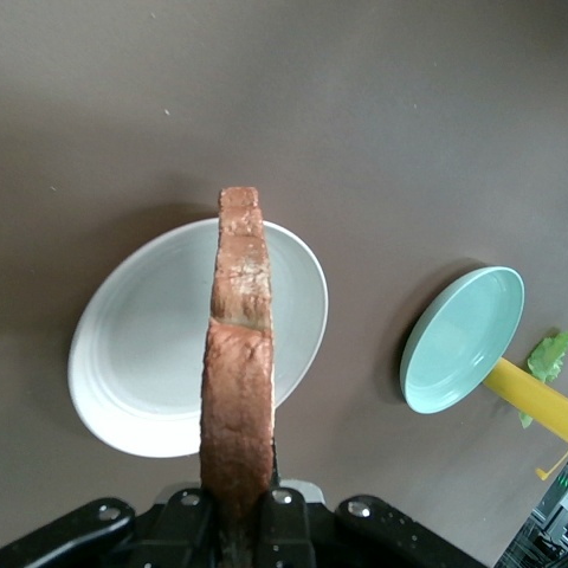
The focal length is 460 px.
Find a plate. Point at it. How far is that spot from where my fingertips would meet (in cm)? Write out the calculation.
Where the fingertips would meet: at (245, 462), depth ≈ 16.4 cm
Plate: at (463, 334), depth ≈ 56.6 cm
Forward = object depth - fingertip depth = 56.6 - 16.4 = 40.2 cm
Right of the fingertips ≈ 24.5 cm
Down from the fingertips ≈ -0.6 cm
Distance = sqrt(forward^2 + right^2 + down^2) = sqrt(40.2^2 + 24.5^2 + (-0.6)^2) = 47.1 cm
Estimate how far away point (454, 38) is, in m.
0.351
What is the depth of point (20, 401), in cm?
29.8
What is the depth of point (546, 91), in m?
0.440
